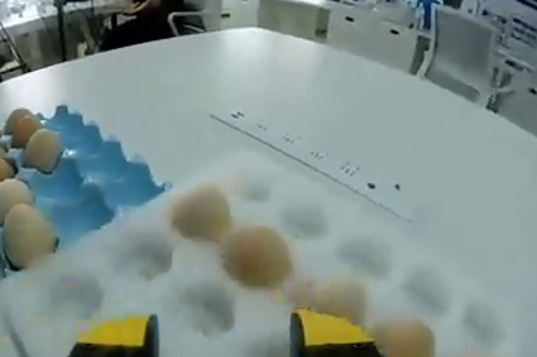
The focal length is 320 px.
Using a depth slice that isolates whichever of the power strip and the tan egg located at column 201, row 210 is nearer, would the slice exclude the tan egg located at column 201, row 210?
no

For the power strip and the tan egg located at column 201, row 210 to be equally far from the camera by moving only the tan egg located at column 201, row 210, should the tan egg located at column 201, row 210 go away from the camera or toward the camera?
away from the camera

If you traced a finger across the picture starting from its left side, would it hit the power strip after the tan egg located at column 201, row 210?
yes

